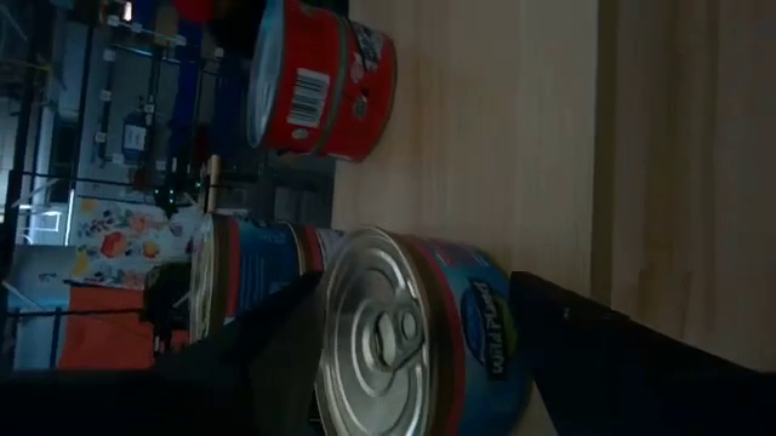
Operator: Give the straight-line distance between the blue-labelled tin at (423, 346) and the tool tip. [centimeters]
Robot: 1.5 centimetres
